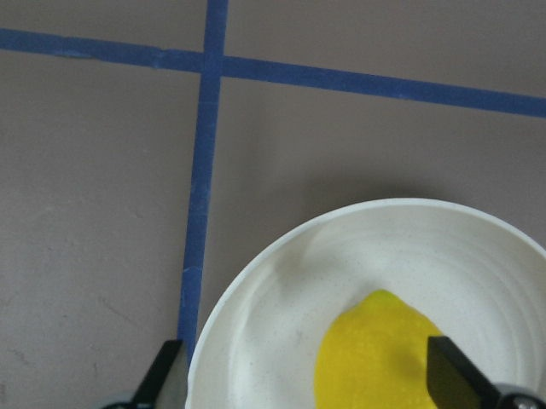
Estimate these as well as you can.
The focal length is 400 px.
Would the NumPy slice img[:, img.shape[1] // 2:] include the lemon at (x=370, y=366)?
Yes.
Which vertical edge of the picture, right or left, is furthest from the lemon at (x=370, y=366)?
Left.
